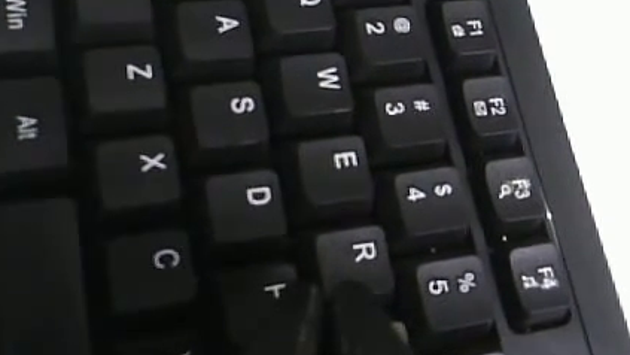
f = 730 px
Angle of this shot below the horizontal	68°
